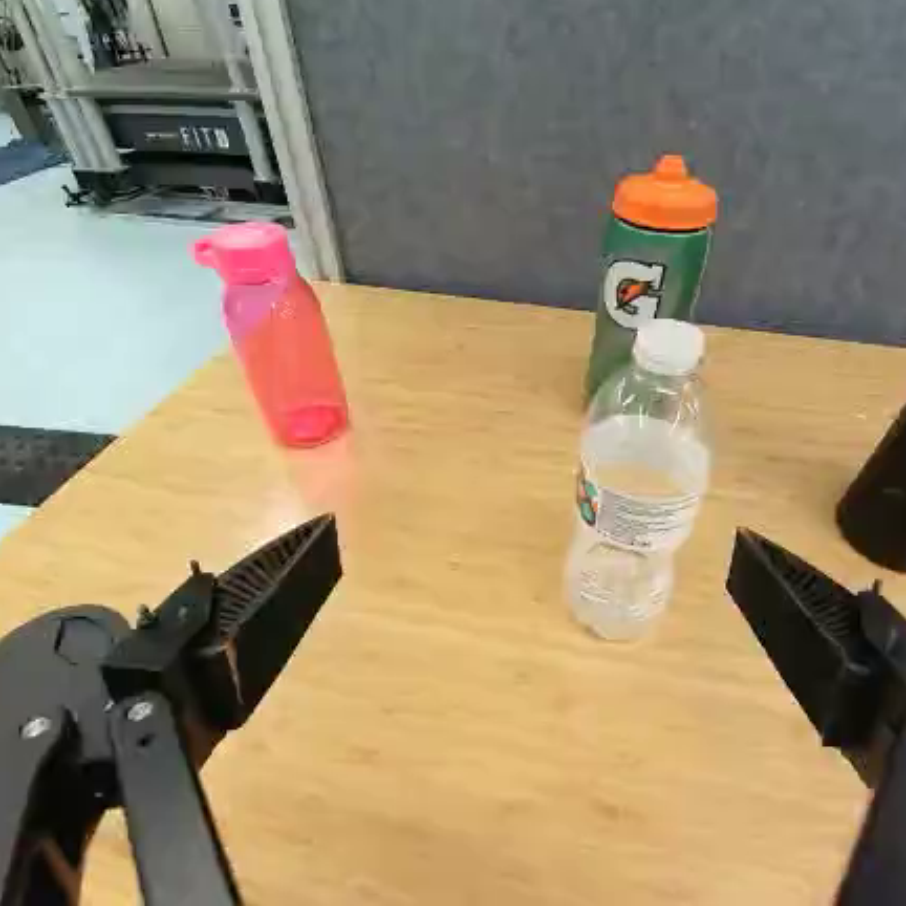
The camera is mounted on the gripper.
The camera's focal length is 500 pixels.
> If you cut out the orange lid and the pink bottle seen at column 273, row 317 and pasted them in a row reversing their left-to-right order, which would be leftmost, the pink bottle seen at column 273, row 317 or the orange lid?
the orange lid
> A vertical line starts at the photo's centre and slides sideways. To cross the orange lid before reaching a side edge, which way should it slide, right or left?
right
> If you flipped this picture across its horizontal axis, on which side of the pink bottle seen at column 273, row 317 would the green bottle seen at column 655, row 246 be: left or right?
right
